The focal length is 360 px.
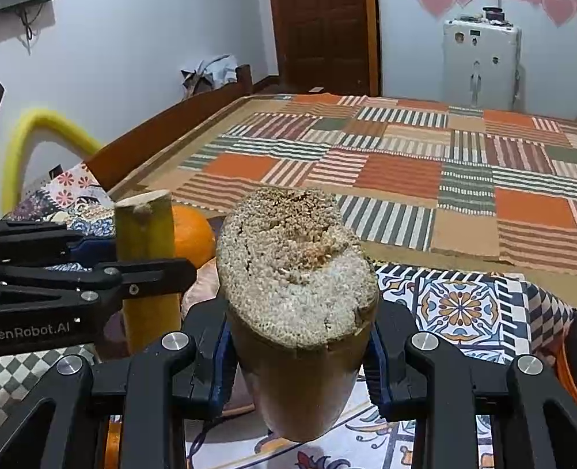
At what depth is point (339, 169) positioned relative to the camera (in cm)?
80.8

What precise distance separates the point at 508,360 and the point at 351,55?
2650mm

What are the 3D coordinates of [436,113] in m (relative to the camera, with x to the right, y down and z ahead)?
(0.486, -0.385, 1.042)

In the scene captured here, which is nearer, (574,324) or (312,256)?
(312,256)

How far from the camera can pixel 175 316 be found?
0.190 metres

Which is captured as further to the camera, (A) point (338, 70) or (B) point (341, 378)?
(A) point (338, 70)

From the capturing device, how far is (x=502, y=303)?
0.230m

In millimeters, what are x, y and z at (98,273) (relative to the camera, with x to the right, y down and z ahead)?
(-80, 19, 136)

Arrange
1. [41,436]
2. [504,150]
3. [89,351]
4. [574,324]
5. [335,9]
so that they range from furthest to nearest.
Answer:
[335,9] → [504,150] → [574,324] → [89,351] → [41,436]

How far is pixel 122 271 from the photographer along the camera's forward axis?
0.492 ft

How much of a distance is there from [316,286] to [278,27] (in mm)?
2929

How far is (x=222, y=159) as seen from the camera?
36.28 inches

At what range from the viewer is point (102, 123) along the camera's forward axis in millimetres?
1414

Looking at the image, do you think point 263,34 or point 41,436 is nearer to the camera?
point 41,436

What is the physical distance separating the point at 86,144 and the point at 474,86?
69.77 inches

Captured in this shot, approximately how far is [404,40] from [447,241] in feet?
5.341

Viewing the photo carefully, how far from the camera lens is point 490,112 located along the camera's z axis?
101.8 centimetres

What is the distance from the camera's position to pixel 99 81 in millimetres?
1335

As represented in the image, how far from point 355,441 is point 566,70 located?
2.142 metres

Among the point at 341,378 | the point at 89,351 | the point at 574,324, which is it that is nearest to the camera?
the point at 341,378

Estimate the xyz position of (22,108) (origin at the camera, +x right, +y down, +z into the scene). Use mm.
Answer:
(-1022, -438, 1016)

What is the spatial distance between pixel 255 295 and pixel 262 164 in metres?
0.815

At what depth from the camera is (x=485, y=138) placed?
0.864 meters
